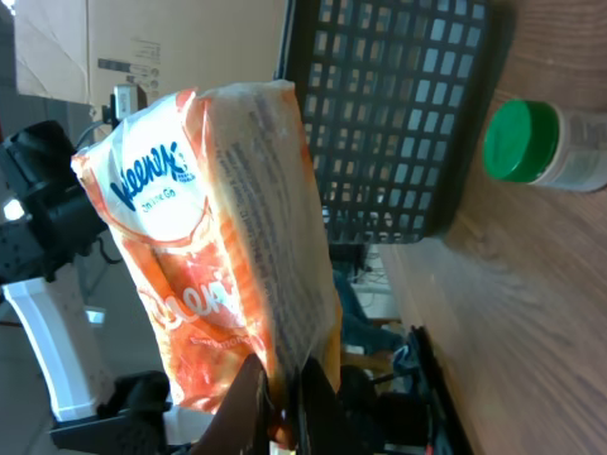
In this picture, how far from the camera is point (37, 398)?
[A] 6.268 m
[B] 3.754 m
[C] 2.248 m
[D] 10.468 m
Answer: [B]
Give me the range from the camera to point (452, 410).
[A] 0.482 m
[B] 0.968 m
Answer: [A]
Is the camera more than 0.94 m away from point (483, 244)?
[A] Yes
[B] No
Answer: [B]
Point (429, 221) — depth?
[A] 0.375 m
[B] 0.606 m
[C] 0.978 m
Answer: [B]
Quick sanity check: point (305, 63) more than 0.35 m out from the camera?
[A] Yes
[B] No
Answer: [A]
